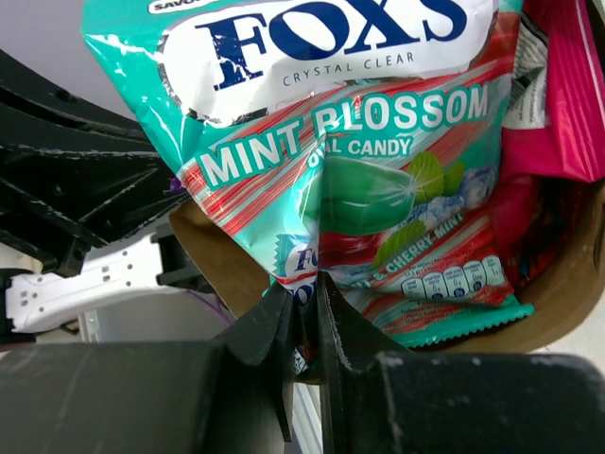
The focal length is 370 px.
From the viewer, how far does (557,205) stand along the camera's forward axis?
0.173 metres

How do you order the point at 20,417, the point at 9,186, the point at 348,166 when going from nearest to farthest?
the point at 20,417
the point at 348,166
the point at 9,186

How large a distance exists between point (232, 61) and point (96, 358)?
0.307ft

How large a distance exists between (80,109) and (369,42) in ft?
0.421

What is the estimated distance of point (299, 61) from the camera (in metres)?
0.111

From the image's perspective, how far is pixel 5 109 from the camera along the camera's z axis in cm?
14.7

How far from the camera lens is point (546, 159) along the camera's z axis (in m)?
0.135

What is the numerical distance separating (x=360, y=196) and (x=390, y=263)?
0.038m

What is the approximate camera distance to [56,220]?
0.580 feet

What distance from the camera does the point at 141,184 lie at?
0.180 meters

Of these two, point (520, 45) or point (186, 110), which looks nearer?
point (186, 110)

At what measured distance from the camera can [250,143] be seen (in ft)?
0.363

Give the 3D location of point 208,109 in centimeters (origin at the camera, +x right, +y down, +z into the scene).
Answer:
(-2.9, -3.5, 10.6)

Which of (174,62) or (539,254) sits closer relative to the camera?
(174,62)

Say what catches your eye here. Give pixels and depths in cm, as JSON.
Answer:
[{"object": "teal packet", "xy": [360, 161], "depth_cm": 13.2}]

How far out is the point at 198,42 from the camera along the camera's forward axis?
0.103 m

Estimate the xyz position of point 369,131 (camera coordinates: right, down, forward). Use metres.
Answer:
(0.020, -0.035, 0.127)
